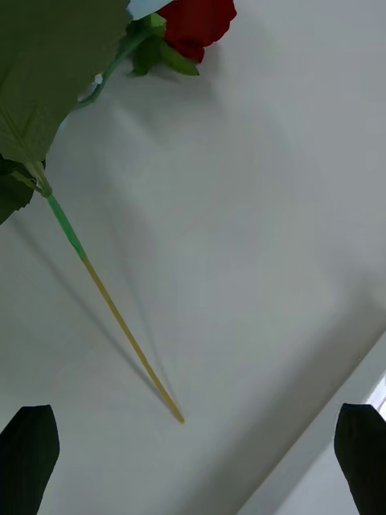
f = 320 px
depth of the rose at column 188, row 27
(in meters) 0.204 m
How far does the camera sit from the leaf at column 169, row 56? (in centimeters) 22.3 cm
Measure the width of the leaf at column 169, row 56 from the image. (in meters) 0.011 m
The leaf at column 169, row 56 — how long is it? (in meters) 0.030 m
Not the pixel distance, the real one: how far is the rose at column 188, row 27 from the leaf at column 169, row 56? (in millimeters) 25 mm
